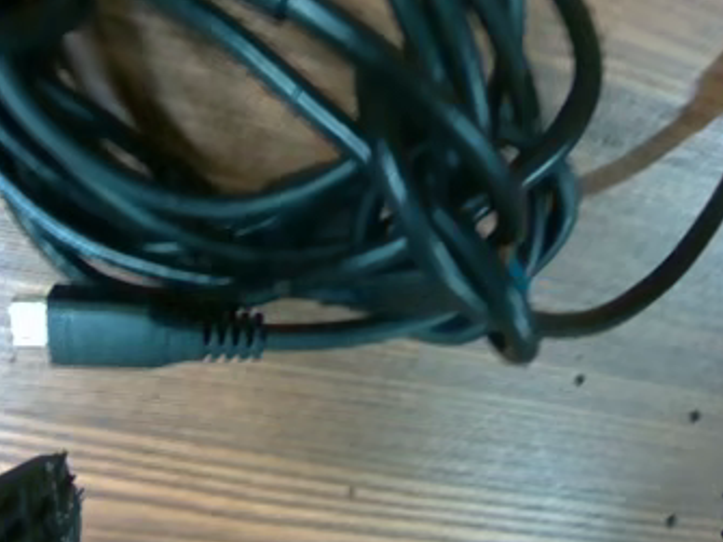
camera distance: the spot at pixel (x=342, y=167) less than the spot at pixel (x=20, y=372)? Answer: Yes
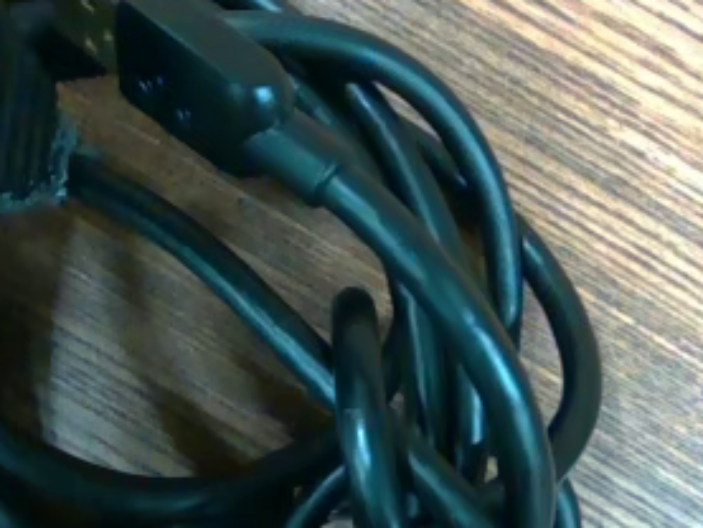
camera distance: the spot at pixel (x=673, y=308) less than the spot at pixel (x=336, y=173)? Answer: No
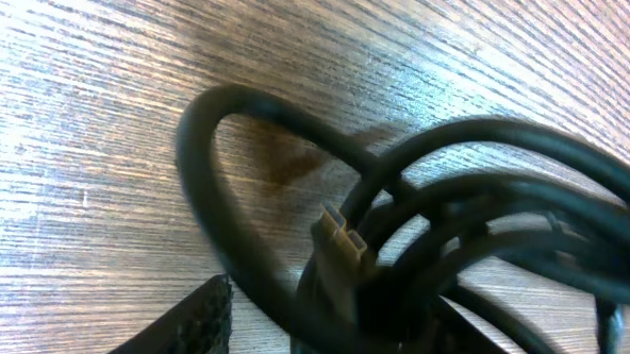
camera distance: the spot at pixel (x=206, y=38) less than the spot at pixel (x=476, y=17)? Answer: Yes
